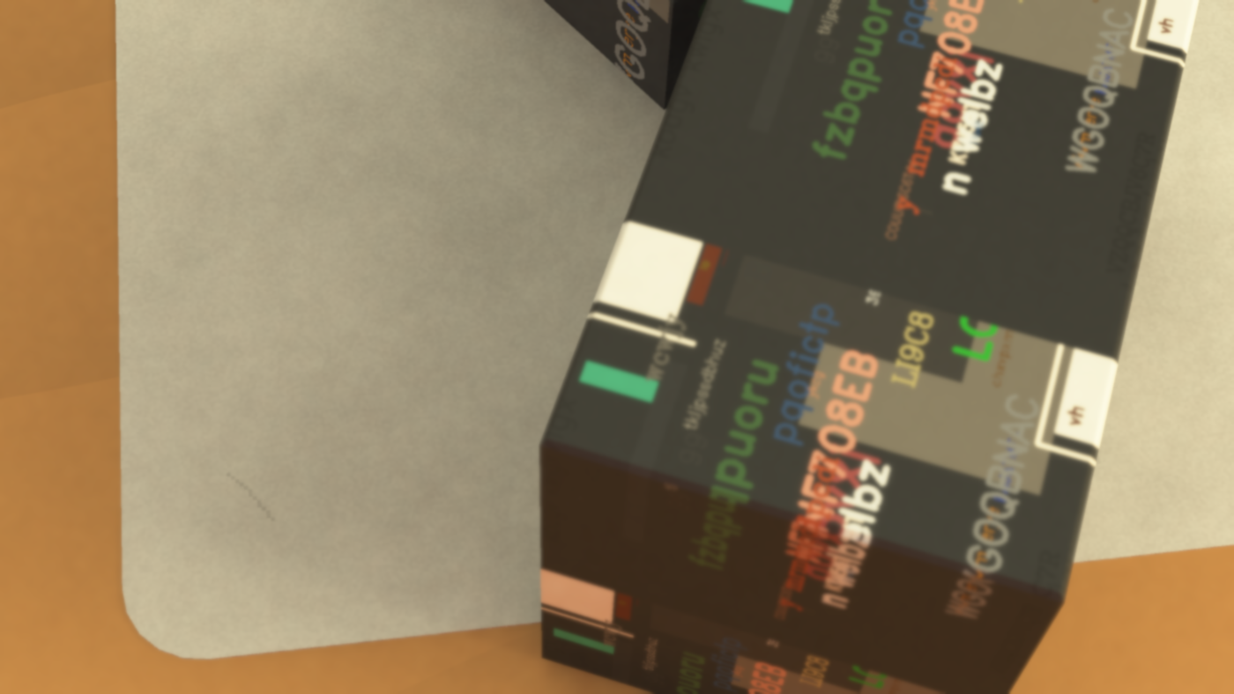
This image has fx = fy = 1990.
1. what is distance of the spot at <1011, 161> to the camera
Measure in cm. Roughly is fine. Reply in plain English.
In camera coordinates, the spot at <1011, 161> has a depth of 26 cm.
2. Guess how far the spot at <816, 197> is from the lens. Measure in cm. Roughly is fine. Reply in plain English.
Relative to the camera, the spot at <816, 197> sits at a depth of 26 cm.
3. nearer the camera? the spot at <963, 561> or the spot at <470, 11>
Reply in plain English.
Between the spot at <963, 561> and the spot at <470, 11>, the lens is nearest to the spot at <963, 561>.
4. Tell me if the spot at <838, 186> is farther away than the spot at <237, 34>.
no
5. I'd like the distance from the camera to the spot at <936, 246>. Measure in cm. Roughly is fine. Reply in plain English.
The z-distance from the camera to the spot at <936, 246> is 26 cm.
